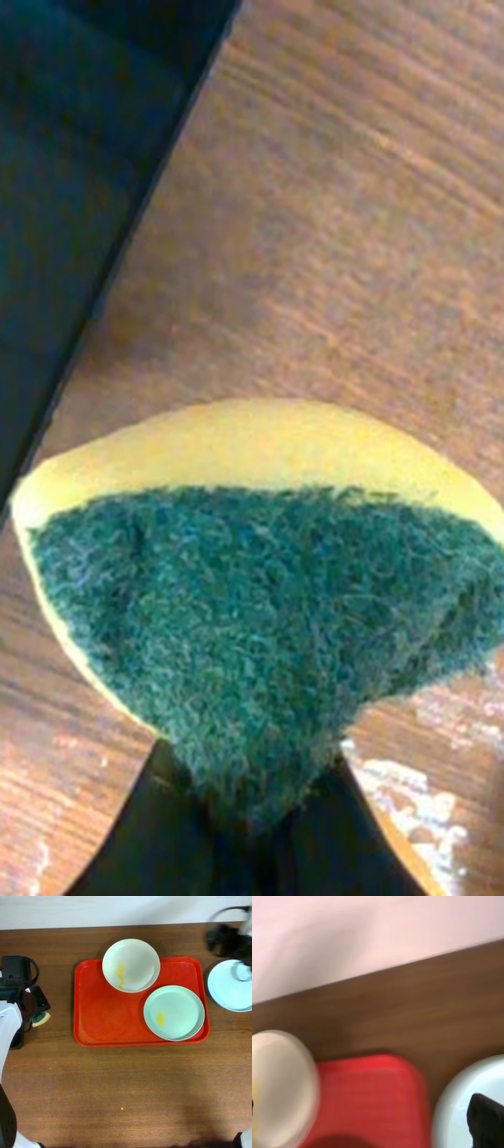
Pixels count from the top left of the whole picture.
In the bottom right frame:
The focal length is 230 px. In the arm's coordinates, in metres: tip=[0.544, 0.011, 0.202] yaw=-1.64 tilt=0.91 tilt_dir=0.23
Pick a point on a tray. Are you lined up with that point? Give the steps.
Tray: pixel (371, 1095)
Where the gripper would land, going straight down: (420, 1117)
Error right in the picture ≈ -0.062 m
Error up in the picture ≈ 0.028 m
Picture right, in the arm's axes = (cos(yaw), sin(yaw)) = (cos(-1.64), sin(-1.64)) = (-0.069, -0.998)
Picture up, in the arm's axes = (-sin(yaw), cos(yaw)) = (0.998, -0.069)
Move = error right × picture right + error up × picture up = -0.062 × (-0.069, -0.998) + 0.028 × (0.998, -0.069) = (0.032, 0.060) m
Target = tip + move = (0.544, 0.011) + (0.032, 0.060) = (0.576, 0.071) m
Distance to move = √(0.032² + 0.060²) = 0.068 m
Lined up (within 0.02 m)? 0.068 ≥ 0.02, so no
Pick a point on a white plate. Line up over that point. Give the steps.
White plate: pixel (269, 1081)
Where the gripper would land, going straight down: (420, 1117)
Error right in the picture ≈ -0.232 m
Error up in the picture ≈ 0.054 m
Picture right, in the arm's axes = (cos(yaw), sin(yaw)) = (cos(-1.64), sin(-1.64)) = (-0.069, -0.998)
Picture up, in the arm's axes = (-sin(yaw), cos(yaw)) = (0.998, -0.069)
Move = error right × picture right + error up × picture up = -0.232 × (-0.069, -0.998) + 0.054 × (0.998, -0.069) = (0.070, 0.228) m
Target = tip + move = (0.544, 0.011) + (0.070, 0.228) = (0.614, 0.239) m
Distance to move = √(0.070² + 0.228²) = 0.239 m
Lined up already (within 0.02 m)? 0.239 ≥ 0.02, so no
